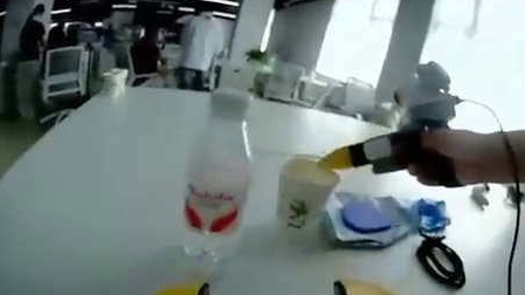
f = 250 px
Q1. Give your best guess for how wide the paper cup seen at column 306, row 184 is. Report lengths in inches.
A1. 2 inches

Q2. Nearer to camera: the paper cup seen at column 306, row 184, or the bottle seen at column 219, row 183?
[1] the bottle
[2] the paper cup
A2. 1

